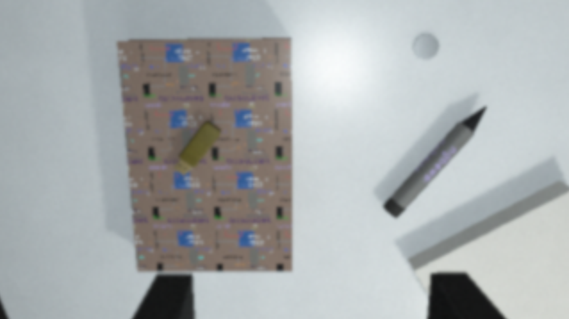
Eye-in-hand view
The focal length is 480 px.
Depth-wise, along the approach, the plug lies in front of the fingers by 29 centimeters.
Along the gripper's pointing direction, the marker lies ahead of the fingertips by 31 centimeters.
Centering the tool tip on the box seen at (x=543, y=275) calls for a sideways translation of 25 centimeters to the right.
